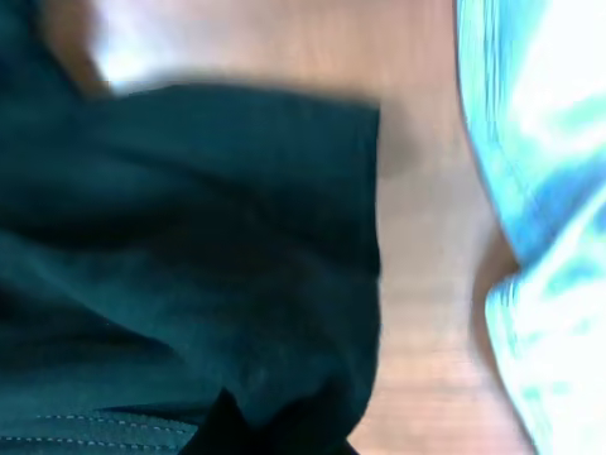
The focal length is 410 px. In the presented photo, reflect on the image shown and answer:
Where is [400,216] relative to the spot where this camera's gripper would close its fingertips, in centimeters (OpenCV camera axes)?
(7.2, -4.1, 17.9)

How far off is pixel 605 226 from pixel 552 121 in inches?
2.55

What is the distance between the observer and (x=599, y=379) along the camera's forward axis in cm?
27.6

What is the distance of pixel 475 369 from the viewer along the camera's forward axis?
301 mm

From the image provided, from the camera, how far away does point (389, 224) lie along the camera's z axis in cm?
27.6

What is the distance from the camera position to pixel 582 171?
241mm

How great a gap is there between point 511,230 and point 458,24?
0.416ft

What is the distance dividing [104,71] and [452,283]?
27.6cm

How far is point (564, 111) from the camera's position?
0.772ft

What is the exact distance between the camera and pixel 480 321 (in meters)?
0.289

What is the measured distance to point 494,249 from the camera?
0.274 metres

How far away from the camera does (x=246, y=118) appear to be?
0.260m

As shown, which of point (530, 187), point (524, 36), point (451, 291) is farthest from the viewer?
point (451, 291)

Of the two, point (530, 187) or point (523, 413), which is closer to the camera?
point (530, 187)

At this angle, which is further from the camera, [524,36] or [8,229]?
[8,229]

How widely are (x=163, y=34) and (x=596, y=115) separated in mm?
256

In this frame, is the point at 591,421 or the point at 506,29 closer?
the point at 506,29

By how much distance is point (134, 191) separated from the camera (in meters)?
0.263

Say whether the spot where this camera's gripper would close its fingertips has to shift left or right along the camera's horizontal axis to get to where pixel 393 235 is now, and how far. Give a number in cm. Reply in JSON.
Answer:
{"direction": "right", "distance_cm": 6.8}

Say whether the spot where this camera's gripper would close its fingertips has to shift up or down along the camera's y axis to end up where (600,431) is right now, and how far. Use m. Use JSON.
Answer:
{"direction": "down", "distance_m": 0.101}

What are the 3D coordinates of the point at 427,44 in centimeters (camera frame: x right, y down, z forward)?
(7.1, -10.5, 24.2)

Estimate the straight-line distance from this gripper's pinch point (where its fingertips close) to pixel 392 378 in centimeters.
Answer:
24.2

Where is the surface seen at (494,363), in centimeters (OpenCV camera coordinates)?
(13.3, 9.5, 29.8)

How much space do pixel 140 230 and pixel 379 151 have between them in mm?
160

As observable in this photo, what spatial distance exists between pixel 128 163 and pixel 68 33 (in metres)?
0.098

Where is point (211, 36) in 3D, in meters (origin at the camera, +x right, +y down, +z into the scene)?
(-0.058, -0.120, 0.253)

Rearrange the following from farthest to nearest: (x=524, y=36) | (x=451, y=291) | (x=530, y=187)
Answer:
(x=451, y=291) > (x=530, y=187) > (x=524, y=36)
